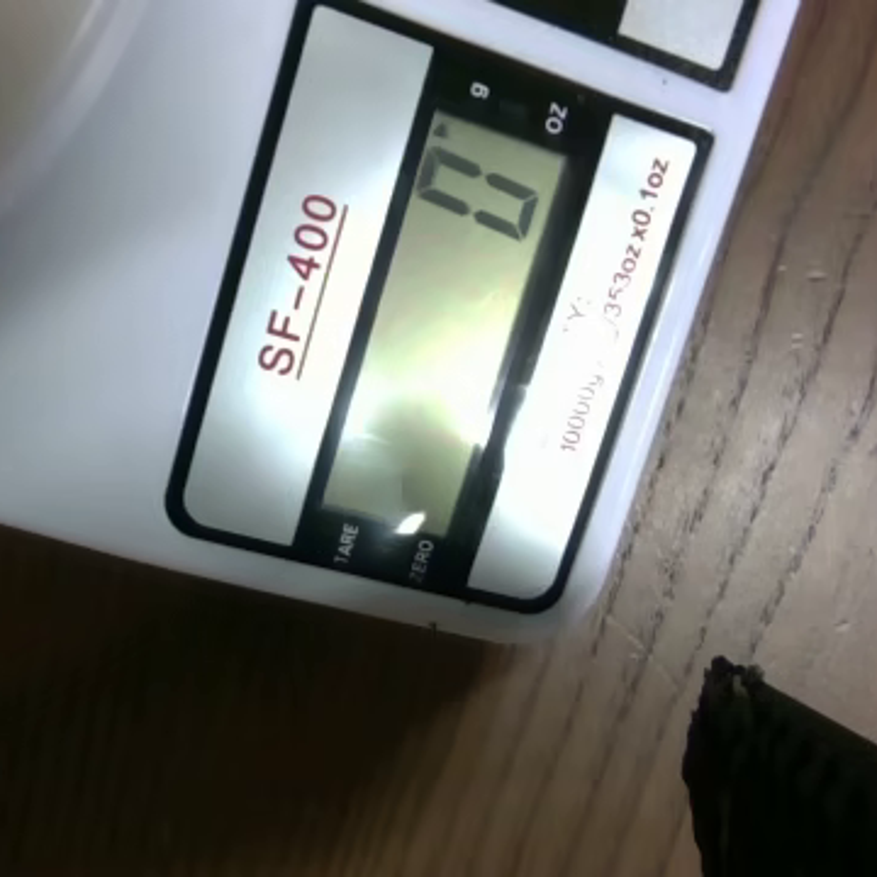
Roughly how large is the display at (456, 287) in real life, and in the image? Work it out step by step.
Physical size ≈ 5.2 cm
Edges: (388, 525), (501, 134)
Size in the image = √((501 - 388)² + (525 - 134)²) = 407 px
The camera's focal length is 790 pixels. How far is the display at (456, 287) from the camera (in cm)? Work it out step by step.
Depth = focal length × physical size / size in the image = 790 × 5.2 / 407 = 10.1 cm
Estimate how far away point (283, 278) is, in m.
0.098
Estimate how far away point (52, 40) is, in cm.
8.5
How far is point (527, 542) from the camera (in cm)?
10.8
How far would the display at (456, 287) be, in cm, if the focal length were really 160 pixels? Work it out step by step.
Depth = focal length × physical size / size in the image = 160 × 5.2 / 407 = 2.0 cm
